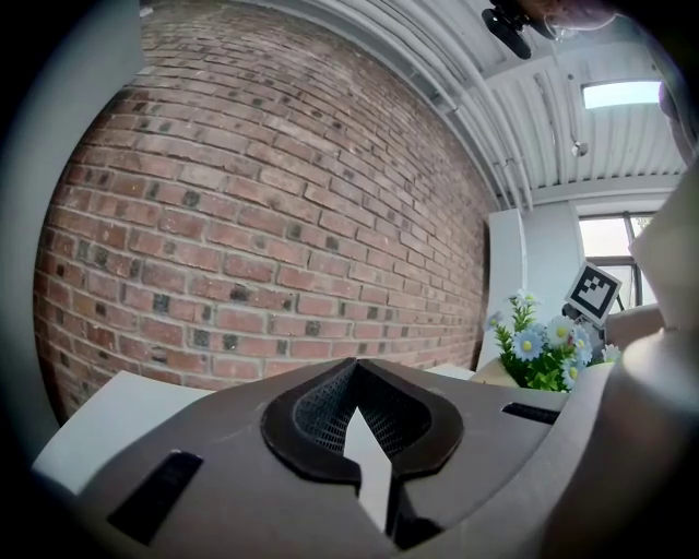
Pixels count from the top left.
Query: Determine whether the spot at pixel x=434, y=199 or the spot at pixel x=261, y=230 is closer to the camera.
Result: The spot at pixel x=261, y=230.
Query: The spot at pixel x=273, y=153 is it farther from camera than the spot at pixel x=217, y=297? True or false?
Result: True.
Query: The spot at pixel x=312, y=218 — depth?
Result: 413 mm.
